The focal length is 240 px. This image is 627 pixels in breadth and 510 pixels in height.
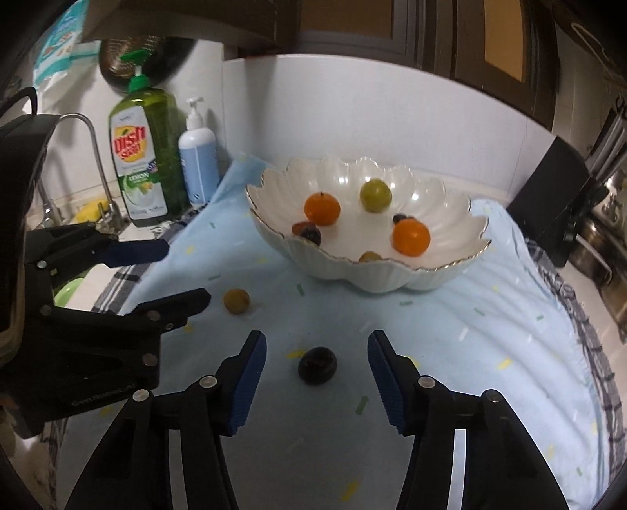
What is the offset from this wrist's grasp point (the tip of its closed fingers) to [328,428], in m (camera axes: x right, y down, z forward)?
(0.007, 0.068, 0.006)

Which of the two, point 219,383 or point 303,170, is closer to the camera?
point 219,383

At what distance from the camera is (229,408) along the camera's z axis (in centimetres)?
6.5

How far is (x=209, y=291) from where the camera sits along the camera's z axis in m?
0.22

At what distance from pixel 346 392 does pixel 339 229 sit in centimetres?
20.6

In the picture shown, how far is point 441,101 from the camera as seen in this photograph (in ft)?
0.98

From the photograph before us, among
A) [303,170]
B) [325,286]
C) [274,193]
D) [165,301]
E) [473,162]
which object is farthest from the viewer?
[473,162]

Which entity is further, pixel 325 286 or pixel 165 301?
pixel 325 286

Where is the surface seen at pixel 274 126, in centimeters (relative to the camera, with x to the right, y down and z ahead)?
(-7.1, -23.7, 34.3)

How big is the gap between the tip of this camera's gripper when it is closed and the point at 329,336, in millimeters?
67

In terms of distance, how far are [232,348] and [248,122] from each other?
348 mm

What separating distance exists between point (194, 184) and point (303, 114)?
20.7 centimetres

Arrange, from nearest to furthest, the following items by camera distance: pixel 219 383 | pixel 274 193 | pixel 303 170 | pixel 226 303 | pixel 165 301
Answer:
pixel 219 383
pixel 165 301
pixel 226 303
pixel 274 193
pixel 303 170

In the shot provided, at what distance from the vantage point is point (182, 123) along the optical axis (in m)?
0.29

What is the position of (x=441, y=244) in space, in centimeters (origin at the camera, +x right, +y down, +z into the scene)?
(15.4, -3.1, 27.2)

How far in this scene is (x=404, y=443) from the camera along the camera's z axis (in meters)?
0.12

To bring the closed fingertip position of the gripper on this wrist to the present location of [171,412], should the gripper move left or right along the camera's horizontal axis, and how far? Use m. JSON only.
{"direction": "left", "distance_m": 0.050}

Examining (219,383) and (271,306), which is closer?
(219,383)

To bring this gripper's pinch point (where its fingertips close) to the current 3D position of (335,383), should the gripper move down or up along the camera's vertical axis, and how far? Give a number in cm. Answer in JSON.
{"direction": "down", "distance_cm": 4.6}

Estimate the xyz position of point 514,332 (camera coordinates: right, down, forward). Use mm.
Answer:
(211, 66, 188)

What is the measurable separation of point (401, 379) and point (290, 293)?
0.16m

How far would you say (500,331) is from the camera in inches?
7.51

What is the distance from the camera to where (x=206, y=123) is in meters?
0.33

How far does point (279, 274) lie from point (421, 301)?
0.15 m

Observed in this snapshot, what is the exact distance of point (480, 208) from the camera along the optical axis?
37.2 centimetres

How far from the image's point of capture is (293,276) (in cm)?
24.3

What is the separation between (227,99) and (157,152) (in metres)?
0.14
